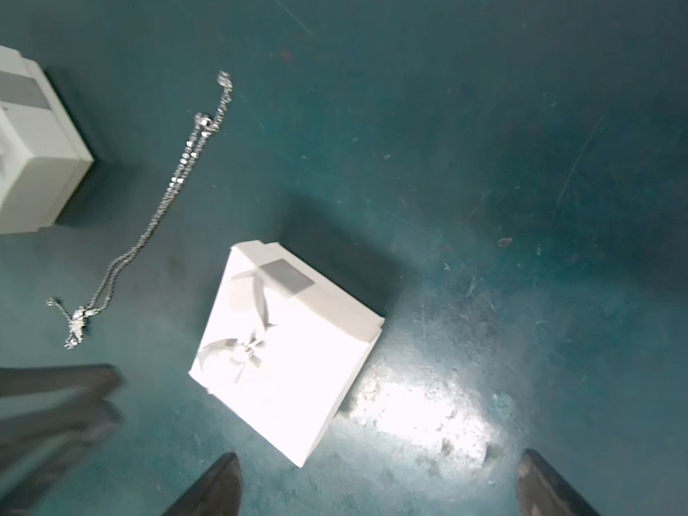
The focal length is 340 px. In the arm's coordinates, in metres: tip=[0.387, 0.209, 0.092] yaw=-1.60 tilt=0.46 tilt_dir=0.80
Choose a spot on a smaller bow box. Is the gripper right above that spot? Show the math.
Smaller bow box: at (290, 336)
Where the gripper would land: (428, 365)
Error right in the picture ≈ -0.053 m
Error up in the picture ≈ 0.020 m
Picture right, in the arm's axes = (cos(yaw), sin(yaw)) = (cos(-1.60), sin(-1.60)) = (-0.029, -1.000)
Picture up, in the arm's axes = (-sin(yaw), cos(yaw)) = (1.000, -0.029)
Move = error right × picture right + error up × picture up = -0.053 × (-0.029, -1.000) + 0.020 × (1.000, -0.029) = (0.022, 0.052) m
Goal = tip + move = (0.387, 0.209) + (0.022, 0.052) = (0.409, 0.261) m
Distance to move = √(0.022² + 0.052²) = 0.056 m
Lined up (within 0.02 m)? 0.056 ≥ 0.02, so no
